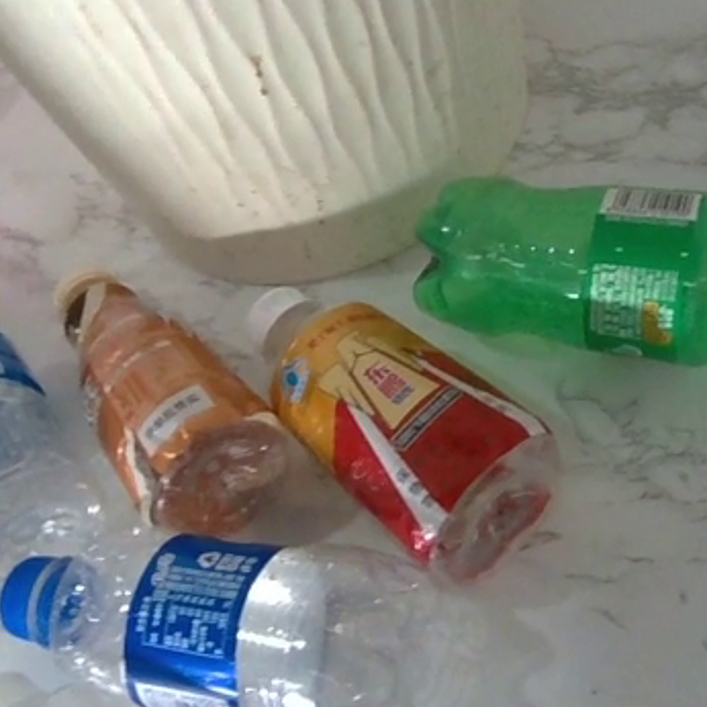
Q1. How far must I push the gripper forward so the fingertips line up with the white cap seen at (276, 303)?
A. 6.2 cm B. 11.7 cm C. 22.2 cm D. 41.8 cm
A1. C

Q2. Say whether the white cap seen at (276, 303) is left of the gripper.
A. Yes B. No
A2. A

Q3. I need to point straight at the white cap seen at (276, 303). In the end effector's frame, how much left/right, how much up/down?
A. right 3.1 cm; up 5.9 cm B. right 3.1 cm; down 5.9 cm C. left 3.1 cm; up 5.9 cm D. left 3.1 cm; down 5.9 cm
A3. D

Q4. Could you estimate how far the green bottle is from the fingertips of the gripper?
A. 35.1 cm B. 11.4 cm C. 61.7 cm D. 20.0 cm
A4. D

